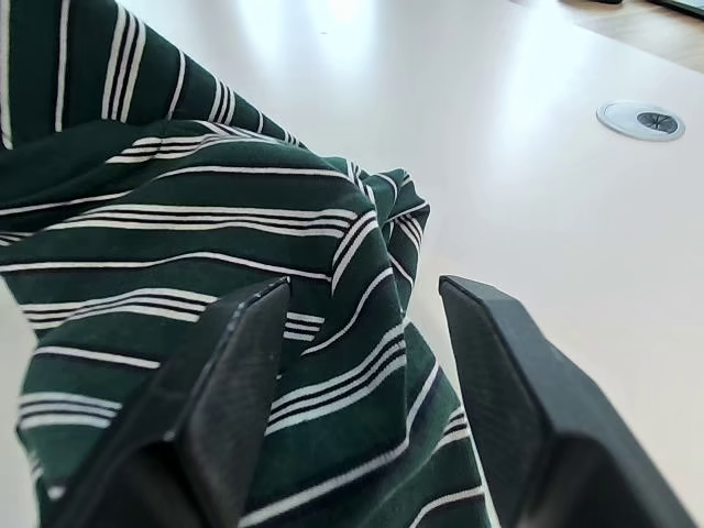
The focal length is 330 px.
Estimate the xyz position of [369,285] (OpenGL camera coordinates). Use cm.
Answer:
(0.4, -0.3, -11.0)

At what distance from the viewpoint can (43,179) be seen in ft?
0.424

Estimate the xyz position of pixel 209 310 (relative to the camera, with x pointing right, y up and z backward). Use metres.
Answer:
(-0.033, -0.008, -0.075)

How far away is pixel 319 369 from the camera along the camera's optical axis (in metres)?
0.104

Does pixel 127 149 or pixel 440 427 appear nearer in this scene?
pixel 440 427

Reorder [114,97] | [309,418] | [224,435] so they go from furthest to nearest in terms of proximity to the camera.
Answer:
[114,97] → [309,418] → [224,435]

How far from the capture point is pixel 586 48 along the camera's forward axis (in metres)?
0.332

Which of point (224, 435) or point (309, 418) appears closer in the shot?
point (224, 435)

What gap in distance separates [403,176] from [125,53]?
0.125 metres

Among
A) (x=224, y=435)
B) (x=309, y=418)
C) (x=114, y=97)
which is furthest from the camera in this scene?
(x=114, y=97)

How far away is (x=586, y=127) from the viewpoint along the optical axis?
248mm

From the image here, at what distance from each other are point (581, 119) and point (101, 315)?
0.323 m

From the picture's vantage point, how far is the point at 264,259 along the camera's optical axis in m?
0.123

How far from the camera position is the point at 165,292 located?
11.8 cm

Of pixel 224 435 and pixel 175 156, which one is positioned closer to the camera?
pixel 224 435

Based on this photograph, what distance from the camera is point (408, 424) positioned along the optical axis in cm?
9.5

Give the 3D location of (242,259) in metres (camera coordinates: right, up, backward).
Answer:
(-0.042, 0.007, -0.123)

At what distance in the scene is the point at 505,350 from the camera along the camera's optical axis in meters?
0.063

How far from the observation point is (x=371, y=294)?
10.9 centimetres

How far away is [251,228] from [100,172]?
6.7 cm

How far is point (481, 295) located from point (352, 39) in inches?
15.52

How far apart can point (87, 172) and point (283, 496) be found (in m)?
0.140

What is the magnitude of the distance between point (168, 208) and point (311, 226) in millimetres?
57
